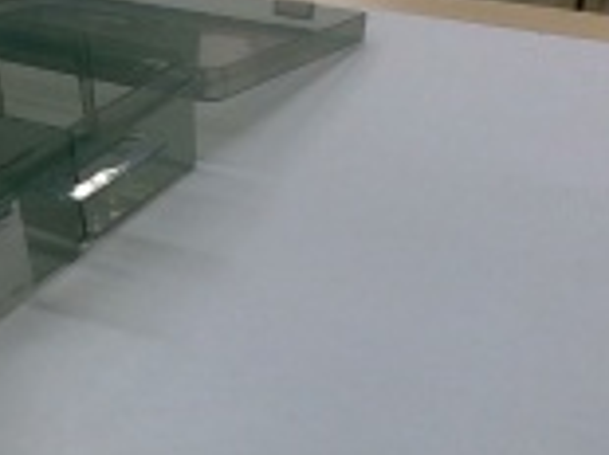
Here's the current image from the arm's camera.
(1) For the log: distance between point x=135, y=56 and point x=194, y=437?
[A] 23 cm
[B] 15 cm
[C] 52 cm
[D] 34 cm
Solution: B
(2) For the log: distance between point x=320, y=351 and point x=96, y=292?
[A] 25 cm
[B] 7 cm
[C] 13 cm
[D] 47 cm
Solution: B
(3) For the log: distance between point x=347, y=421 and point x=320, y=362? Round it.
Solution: 2 cm
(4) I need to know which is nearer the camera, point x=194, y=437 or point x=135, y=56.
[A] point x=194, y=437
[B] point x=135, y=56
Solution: A
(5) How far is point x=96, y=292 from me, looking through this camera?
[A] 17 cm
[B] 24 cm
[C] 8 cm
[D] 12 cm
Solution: B
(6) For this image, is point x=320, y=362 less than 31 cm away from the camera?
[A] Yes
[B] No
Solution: A
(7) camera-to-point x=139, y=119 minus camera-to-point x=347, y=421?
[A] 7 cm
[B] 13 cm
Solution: A
